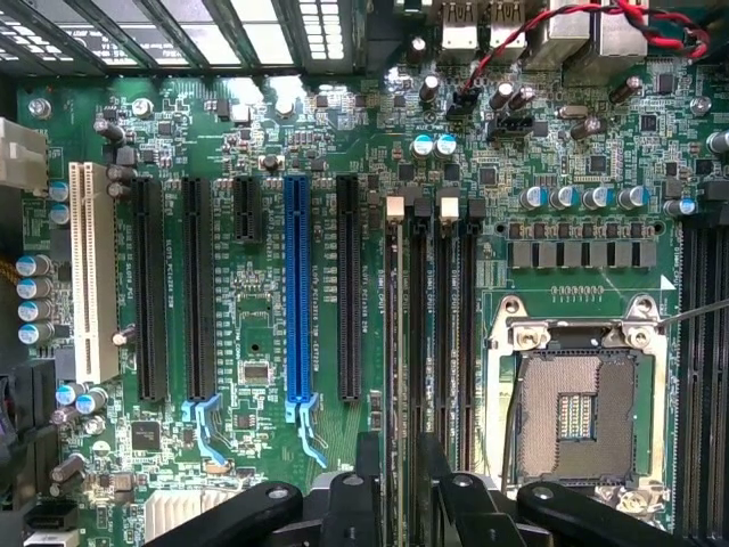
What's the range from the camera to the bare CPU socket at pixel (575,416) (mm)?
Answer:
188 mm
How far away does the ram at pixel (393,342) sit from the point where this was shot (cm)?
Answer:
19 cm
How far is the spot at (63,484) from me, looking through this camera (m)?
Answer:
0.18 m
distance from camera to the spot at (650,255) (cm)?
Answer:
18 cm
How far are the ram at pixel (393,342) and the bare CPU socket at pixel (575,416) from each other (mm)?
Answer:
83 mm
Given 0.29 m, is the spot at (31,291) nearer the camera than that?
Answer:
yes
